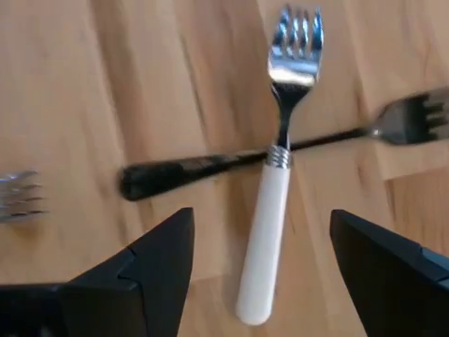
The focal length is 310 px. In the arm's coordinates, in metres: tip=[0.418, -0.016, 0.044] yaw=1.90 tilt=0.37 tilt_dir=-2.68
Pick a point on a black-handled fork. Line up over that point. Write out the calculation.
Black-handled fork: pixel (440, 113)
Spot straight below the gripper: (267, 206)
Gap right in the image ≈ 0.089 m
Gap up in the image ≈ 0.048 m
Image right, in the arm's axes = (cos(yaw), sin(yaw)) = (cos(1.90), sin(1.90)) = (-0.323, 0.946)
Image up, in the arm's axes = (-sin(yaw), cos(yaw)) = (-0.946, -0.323)
Move = gap right × image right + gap up × image up = 0.089 × (-0.323, 0.946) + 0.048 × (-0.946, -0.323) = (-0.074, 0.069) m
New position = tip + move = (0.418, -0.016) + (-0.074, 0.069) = (0.344, 0.053) m
Distance to move = √((-0.074)² + 0.069²) = 0.101 m
Lined up to begin with (within 0.02 m)? 0.101 ≥ 0.02, so no
